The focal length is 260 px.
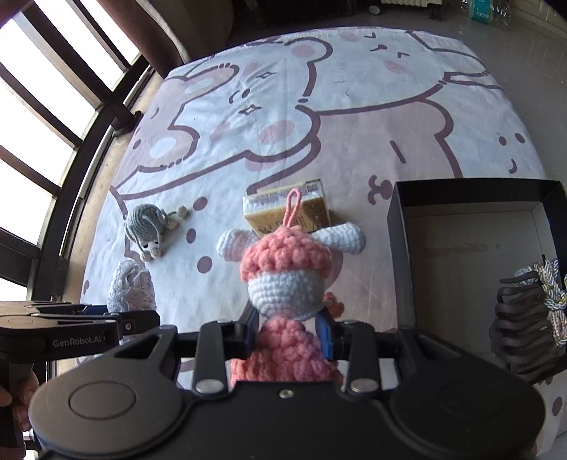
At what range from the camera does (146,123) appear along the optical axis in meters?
0.45

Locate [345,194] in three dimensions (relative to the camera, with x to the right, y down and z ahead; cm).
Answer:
(6.1, -5.5, 27.7)

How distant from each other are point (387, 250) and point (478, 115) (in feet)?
0.86

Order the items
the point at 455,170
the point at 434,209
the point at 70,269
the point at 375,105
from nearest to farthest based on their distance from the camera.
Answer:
the point at 434,209 → the point at 455,170 → the point at 375,105 → the point at 70,269

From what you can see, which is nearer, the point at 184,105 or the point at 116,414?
the point at 116,414

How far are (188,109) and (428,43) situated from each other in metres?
0.49

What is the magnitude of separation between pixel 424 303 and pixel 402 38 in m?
0.49

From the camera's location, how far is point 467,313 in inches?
8.03

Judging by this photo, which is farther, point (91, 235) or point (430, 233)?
point (91, 235)

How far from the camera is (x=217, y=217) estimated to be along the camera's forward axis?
12.11 inches

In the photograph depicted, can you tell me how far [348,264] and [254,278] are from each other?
0.14 metres

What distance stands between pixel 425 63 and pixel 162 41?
0.59 meters

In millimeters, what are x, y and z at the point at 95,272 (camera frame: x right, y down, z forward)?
(-320, 45, 352)

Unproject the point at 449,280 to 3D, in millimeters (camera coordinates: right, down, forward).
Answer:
(154, 33, 219)

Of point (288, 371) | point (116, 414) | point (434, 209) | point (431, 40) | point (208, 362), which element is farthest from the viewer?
point (431, 40)

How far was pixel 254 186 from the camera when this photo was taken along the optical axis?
309mm

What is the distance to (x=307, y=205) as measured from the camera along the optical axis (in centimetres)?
22.7

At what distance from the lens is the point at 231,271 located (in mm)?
280

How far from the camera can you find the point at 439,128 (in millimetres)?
278

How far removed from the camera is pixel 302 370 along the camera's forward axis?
0.11 meters

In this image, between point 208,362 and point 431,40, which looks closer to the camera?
point 208,362

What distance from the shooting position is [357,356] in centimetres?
7.0

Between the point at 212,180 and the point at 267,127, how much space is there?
106 mm
